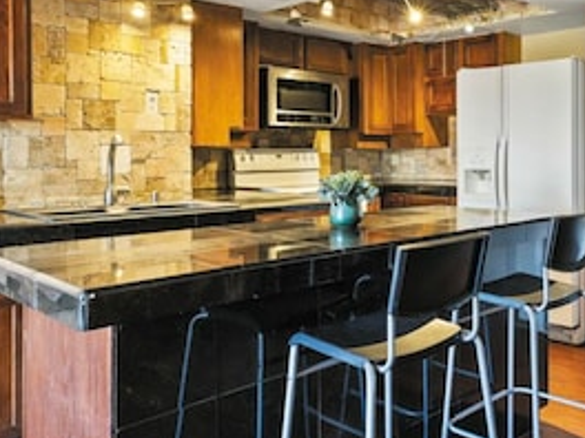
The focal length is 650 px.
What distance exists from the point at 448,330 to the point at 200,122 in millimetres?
2883

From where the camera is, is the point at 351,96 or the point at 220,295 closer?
the point at 220,295

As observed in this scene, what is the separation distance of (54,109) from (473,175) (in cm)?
256

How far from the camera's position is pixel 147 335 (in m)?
1.68

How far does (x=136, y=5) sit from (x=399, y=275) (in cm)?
287

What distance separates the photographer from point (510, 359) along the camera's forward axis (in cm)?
263

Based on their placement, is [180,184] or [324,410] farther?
[180,184]

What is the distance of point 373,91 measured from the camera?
563cm

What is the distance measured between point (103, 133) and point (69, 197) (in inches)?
15.0

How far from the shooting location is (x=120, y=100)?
3.93m

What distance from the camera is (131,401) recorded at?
168cm

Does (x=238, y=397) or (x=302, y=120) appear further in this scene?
(x=302, y=120)

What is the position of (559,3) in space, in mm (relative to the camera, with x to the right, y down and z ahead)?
(1693, -1387, 3833)

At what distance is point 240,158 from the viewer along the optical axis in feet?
16.6

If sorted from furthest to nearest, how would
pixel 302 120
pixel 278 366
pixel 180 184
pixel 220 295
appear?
pixel 302 120, pixel 180 184, pixel 278 366, pixel 220 295

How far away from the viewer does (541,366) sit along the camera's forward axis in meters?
2.86

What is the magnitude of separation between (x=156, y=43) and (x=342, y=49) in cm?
194

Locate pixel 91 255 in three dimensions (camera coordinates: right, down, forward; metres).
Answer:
(-0.50, 0.09, 1.92)

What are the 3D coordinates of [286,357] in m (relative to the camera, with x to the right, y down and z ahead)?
(0.00, 0.38, 1.94)

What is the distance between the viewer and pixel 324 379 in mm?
2032

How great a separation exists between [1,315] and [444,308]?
193cm

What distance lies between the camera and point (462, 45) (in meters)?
5.12

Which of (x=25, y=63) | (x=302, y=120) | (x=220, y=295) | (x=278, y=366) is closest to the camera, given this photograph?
(x=220, y=295)
